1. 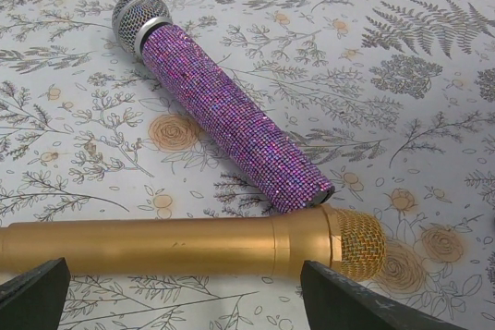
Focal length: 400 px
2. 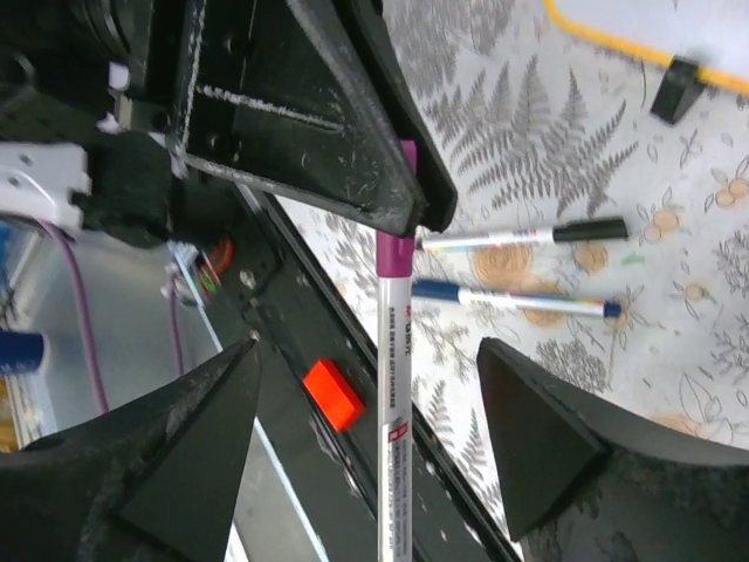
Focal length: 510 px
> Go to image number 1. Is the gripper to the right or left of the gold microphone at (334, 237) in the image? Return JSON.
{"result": "left"}
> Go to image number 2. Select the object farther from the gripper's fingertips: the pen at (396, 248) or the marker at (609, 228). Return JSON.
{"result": "marker"}
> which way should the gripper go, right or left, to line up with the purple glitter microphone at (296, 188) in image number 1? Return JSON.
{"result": "right"}
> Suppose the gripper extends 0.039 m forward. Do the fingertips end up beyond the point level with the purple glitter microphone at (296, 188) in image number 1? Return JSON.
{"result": false}
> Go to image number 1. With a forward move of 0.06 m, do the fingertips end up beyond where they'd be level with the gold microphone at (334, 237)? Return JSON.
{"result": true}
